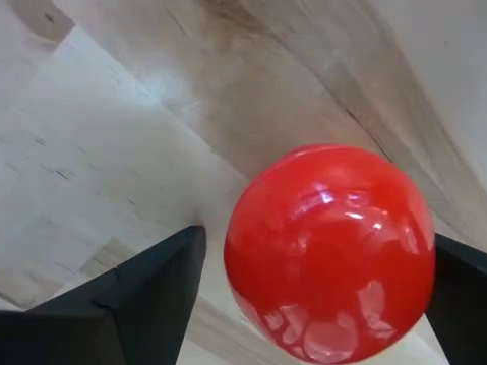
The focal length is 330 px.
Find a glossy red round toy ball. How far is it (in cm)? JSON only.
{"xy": [329, 252], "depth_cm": 7.0}
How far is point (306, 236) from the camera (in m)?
0.07
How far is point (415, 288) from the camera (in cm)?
7.6
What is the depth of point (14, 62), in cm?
8.2
